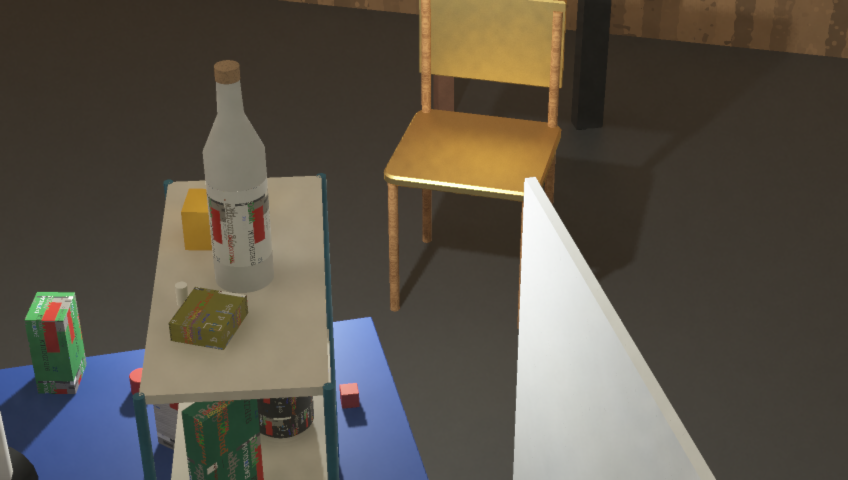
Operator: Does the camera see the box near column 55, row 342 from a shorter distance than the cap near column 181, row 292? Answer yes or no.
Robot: No.
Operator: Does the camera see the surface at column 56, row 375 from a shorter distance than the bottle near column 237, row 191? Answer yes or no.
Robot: No.
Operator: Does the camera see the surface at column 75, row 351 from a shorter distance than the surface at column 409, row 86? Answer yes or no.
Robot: Yes.
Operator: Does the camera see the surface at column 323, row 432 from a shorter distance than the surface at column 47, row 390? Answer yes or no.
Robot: Yes.
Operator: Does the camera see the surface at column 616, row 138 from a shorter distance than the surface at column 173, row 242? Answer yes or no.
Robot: No.
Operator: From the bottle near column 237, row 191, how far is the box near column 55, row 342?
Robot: 0.9 m.
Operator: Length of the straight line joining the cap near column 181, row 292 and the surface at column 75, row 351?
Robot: 0.8 m.
